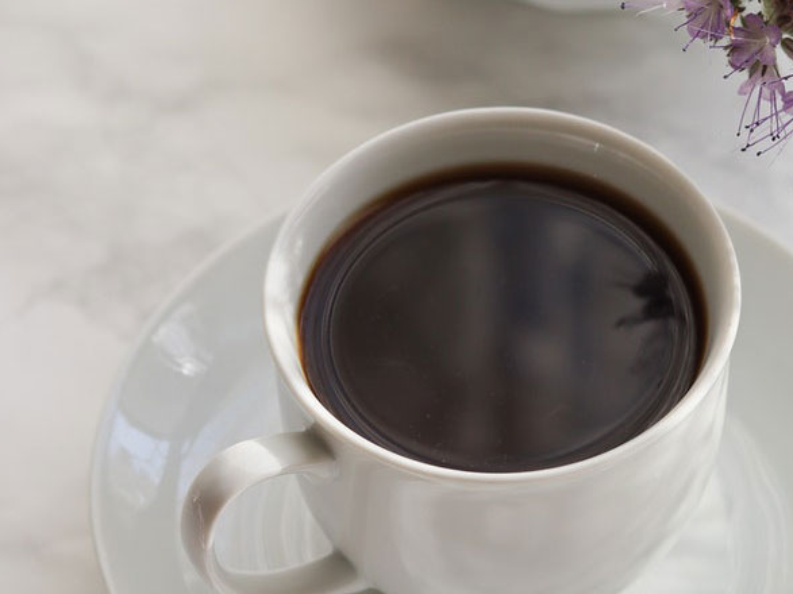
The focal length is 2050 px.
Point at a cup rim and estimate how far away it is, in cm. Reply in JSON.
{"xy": [503, 119], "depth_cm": 37.8}
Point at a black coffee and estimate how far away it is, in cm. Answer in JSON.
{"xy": [503, 320], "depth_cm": 36.9}
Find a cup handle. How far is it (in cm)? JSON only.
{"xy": [235, 483], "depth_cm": 33.4}
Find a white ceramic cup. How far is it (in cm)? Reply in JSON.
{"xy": [459, 509], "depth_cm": 33.5}
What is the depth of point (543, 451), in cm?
35.2
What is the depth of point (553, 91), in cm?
48.5
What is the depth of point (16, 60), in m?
0.500
